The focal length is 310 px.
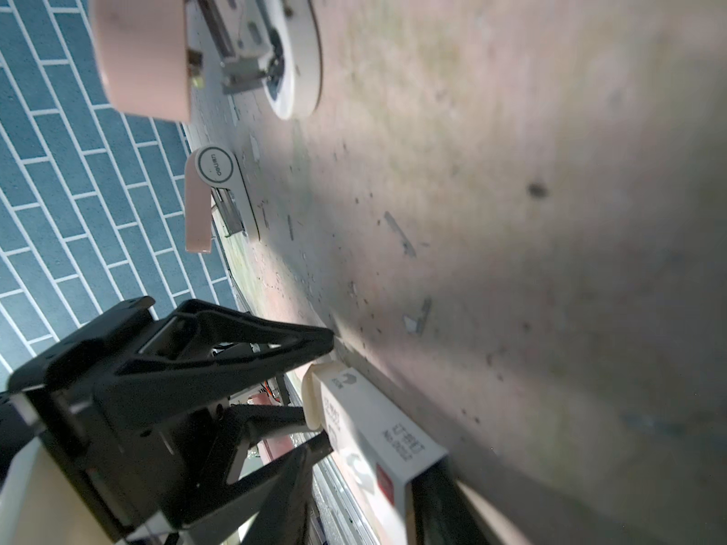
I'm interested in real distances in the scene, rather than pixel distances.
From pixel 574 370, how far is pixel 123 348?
0.473 ft

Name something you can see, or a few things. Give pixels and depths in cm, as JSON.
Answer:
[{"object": "box", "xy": [381, 438], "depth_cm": 8.6}]

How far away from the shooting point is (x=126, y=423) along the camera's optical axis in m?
0.094

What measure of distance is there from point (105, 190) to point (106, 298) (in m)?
0.196

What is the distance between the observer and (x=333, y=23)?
69 millimetres

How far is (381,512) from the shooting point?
0.285ft

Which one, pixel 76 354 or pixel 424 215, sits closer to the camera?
pixel 424 215

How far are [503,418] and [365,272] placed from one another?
5.0 cm

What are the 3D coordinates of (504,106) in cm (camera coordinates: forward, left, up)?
(4.2, -1.8, 2.0)

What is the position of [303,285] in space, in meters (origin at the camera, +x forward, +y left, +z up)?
(0.160, 0.031, -0.007)

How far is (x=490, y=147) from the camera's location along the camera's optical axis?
0.045m

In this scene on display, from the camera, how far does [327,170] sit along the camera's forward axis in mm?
93

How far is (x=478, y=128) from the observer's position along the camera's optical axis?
0.150 feet

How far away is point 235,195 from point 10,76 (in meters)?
0.576

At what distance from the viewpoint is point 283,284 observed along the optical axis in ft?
0.672

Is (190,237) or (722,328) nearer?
(722,328)

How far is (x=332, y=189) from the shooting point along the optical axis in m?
0.094

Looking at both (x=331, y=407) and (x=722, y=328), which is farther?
(x=331, y=407)
